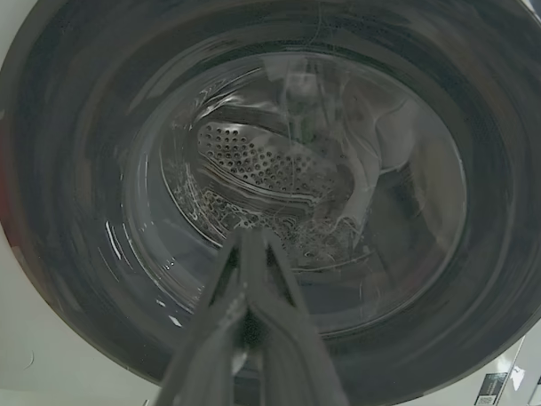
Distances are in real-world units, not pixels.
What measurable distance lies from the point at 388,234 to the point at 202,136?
19.4 centimetres

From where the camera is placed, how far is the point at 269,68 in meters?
0.334

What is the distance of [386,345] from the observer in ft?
1.454

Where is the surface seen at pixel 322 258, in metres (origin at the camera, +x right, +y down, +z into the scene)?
(0.054, 0.057, 0.445)

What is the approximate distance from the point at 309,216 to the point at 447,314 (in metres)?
0.157

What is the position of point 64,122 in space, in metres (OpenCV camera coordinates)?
(-0.158, -0.062, 0.328)

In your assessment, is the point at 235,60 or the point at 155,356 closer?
the point at 235,60

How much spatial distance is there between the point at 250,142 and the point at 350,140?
0.289 feet

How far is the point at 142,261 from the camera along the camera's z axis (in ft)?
1.379

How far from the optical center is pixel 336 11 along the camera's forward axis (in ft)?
0.942

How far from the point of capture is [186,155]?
394mm

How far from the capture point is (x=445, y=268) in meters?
0.389

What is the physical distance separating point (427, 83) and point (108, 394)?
51.0cm

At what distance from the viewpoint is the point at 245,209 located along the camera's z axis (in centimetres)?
43.1

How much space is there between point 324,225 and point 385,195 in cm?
6.6

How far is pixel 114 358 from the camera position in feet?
1.473

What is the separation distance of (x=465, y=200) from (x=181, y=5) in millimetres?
255

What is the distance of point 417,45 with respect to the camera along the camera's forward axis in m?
0.293

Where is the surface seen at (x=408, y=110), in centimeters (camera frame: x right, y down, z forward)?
(10.5, -7.0, 34.1)

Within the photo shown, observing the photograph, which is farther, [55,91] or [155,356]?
[155,356]

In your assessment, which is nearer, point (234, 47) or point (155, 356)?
point (234, 47)
